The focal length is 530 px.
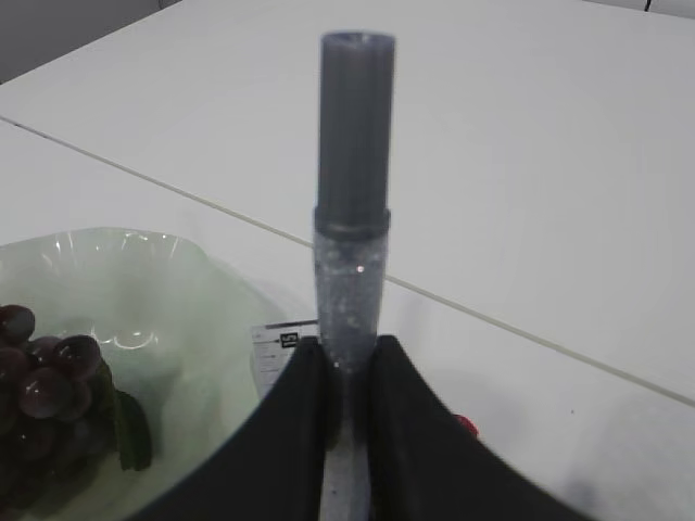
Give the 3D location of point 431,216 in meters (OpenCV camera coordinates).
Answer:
(0.063, -0.019, 0.411)

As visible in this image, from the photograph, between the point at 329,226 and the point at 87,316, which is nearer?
the point at 329,226

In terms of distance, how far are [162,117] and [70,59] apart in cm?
20.9

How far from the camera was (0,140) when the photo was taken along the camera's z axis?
0.515m

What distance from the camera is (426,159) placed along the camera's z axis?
0.466 metres

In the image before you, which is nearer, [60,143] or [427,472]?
[427,472]

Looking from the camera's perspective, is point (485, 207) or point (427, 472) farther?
point (485, 207)

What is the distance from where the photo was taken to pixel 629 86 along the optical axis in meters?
0.542

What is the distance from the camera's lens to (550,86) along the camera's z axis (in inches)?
21.59

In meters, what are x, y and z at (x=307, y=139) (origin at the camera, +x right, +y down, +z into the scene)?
(-0.039, -0.094, 0.496)

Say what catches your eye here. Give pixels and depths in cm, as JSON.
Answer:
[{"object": "silver glitter glue tube", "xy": [353, 217], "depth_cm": 9.4}]

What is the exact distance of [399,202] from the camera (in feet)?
1.393

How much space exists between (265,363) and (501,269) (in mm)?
252

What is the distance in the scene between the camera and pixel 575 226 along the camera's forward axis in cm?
39.6

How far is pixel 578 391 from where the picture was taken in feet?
0.973

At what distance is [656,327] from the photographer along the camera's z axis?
1.076ft

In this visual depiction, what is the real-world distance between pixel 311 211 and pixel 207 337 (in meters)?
0.145

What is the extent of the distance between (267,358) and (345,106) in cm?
8.8
